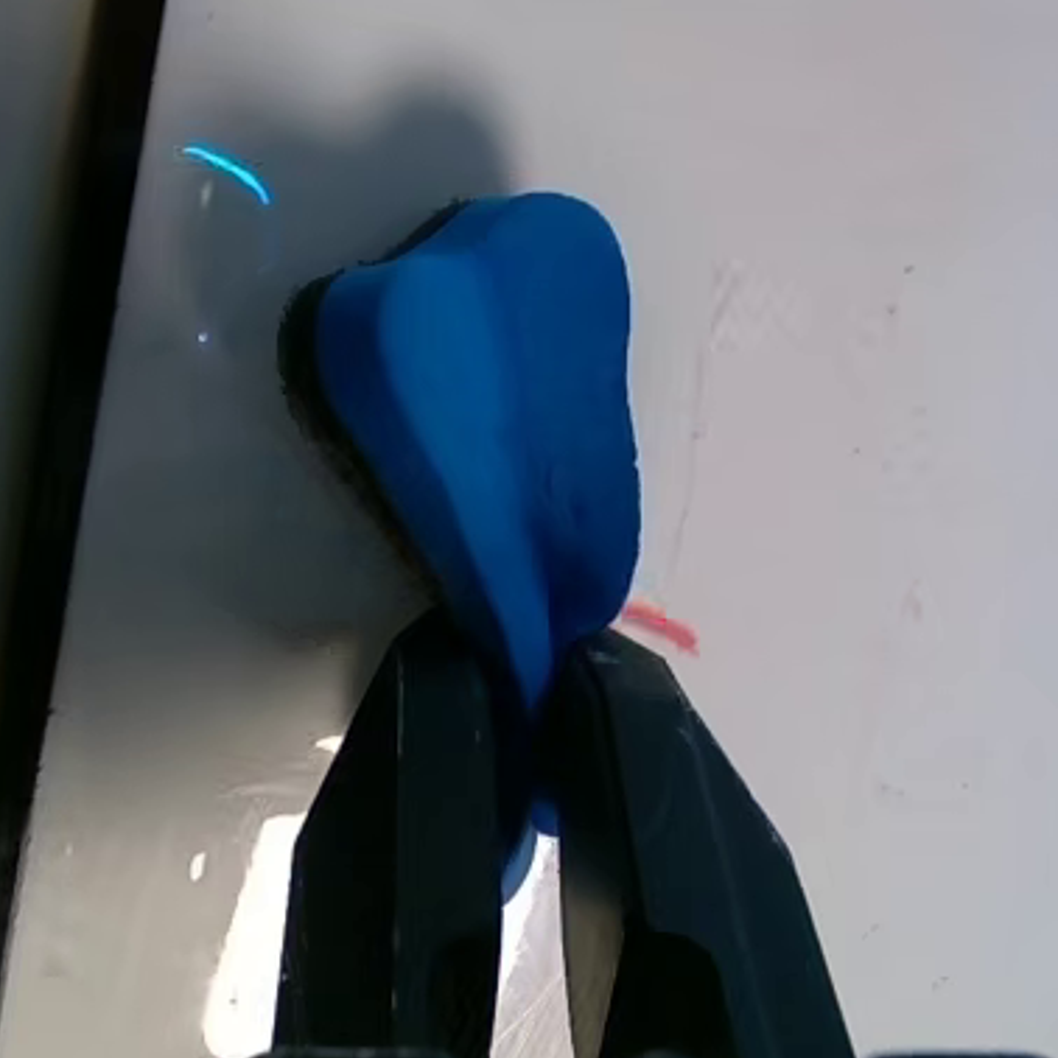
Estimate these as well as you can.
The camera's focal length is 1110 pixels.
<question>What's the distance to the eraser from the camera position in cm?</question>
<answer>10.7</answer>
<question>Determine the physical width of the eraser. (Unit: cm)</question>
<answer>4.1</answer>
